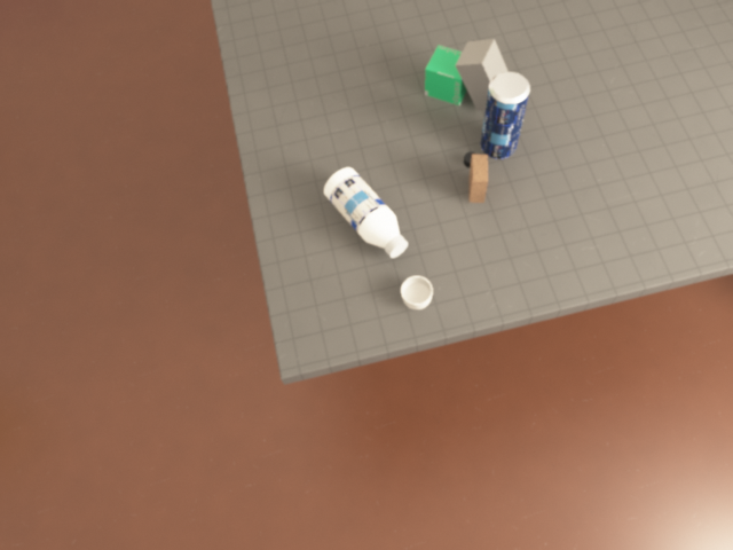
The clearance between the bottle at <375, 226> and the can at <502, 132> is 17.7 centimeters.
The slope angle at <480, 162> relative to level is 0°.
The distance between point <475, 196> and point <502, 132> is 9.5 centimeters.
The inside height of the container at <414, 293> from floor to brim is 1.8 centimeters.
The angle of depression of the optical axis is 65°.
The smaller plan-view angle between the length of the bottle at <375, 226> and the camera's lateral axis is 53°.
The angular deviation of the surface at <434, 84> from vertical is 0°.
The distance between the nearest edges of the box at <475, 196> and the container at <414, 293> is 14.5 centimeters.
